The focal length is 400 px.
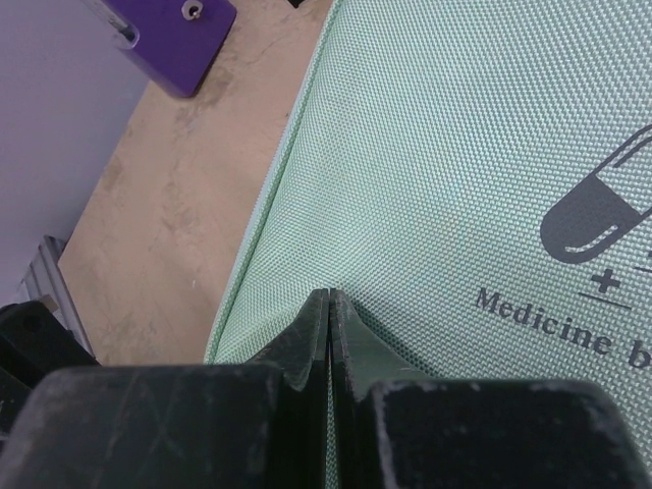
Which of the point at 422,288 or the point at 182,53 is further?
the point at 182,53

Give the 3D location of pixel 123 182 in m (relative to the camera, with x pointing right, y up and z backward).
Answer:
(-0.246, 0.080, -0.465)

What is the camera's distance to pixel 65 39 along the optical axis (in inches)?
18.52

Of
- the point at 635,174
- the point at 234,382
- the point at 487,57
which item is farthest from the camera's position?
the point at 487,57

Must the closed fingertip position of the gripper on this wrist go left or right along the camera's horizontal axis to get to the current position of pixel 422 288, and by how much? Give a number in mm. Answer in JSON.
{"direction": "right", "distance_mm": 29}

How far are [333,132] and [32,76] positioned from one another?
1.645ft

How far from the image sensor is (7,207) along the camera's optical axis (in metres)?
0.518

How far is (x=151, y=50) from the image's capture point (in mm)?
370

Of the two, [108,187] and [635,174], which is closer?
[635,174]

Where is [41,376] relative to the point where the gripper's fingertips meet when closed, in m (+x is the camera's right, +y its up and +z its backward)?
(-0.118, -0.033, -0.012)

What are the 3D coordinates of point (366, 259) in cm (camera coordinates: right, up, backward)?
(1.1, -0.3, -13.8)

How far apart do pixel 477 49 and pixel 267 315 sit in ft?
0.385

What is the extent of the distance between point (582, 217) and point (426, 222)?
0.043 m

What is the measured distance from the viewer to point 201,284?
330mm

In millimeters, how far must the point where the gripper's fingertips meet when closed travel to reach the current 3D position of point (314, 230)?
26

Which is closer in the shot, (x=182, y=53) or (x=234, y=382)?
(x=234, y=382)

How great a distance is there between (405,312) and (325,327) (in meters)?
0.031

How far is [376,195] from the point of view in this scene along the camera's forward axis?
14.1cm

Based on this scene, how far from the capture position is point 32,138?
0.497 meters

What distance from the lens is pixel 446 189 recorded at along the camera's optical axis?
0.420 ft

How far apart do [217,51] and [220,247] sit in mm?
217

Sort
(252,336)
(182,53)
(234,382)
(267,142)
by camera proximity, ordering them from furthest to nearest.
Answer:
(182,53) > (267,142) > (252,336) > (234,382)

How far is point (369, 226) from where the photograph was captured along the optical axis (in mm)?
141

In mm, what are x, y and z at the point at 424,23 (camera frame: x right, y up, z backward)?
(32, 81, -141)

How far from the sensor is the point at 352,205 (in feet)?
0.476

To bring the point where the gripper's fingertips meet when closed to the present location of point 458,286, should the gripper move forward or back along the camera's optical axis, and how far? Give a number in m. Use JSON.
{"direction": "back", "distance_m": 0.029}

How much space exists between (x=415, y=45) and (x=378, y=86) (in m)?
0.018
